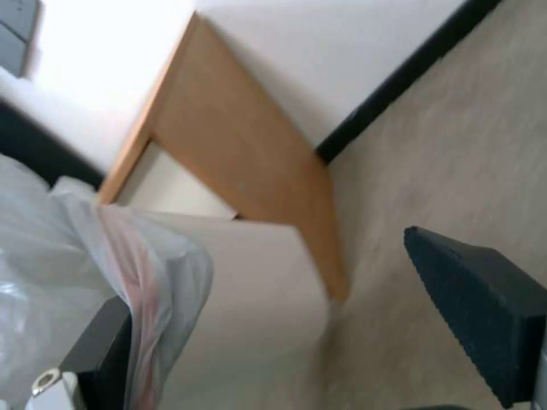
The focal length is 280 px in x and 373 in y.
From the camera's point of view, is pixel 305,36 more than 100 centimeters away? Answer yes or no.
No.
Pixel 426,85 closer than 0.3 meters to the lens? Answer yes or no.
No.
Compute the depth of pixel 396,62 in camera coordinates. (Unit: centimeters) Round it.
About 63 centimeters from the camera.
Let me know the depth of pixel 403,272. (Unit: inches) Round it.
About 20 inches.
